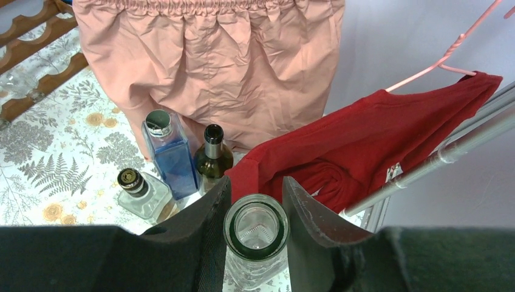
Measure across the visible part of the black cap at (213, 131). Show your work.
Actual size ~ 2.9 cm
Edges: (213, 124), (213, 143)
Apparent size = 143 - 124 = 19 px
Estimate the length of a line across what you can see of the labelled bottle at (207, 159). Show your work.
Actual size ~ 6.8 cm
Edges: (194, 162), (232, 155)
Apparent size = sqrt((232 - 194)**2 + (162 - 155)**2) = 39 px
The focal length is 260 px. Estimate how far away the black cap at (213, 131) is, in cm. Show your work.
Distance from the camera = focal length * actual size / apparent size = 260 * 2.9 / 19 = 39.7 cm
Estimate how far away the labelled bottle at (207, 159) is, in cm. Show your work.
Distance from the camera = focal length * actual size / apparent size = 260 * 6.8 / 39 = 45.3 cm
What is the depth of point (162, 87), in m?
0.460
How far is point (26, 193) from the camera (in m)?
0.574
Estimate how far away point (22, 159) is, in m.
0.602
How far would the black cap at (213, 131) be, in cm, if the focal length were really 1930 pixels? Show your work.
Distance from the camera = focal length * actual size / apparent size = 1930 * 2.9 / 19 = 294.6 cm
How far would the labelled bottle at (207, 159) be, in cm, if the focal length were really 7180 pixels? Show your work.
Distance from the camera = focal length * actual size / apparent size = 7180 * 6.8 / 39 = 1251.9 cm
